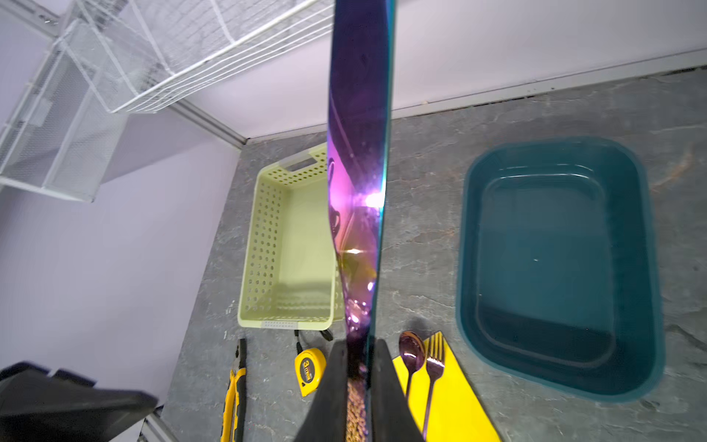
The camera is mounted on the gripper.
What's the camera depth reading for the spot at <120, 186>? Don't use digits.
fifty-seven centimetres
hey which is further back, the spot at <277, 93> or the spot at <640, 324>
the spot at <277, 93>
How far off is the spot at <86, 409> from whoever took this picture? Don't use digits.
thirteen centimetres
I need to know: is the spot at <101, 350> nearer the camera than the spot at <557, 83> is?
no
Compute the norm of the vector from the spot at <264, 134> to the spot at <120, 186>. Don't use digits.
thirty-six centimetres
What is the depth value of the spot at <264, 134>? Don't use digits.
seventy-five centimetres
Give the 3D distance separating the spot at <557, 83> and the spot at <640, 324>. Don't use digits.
thirty-two centimetres
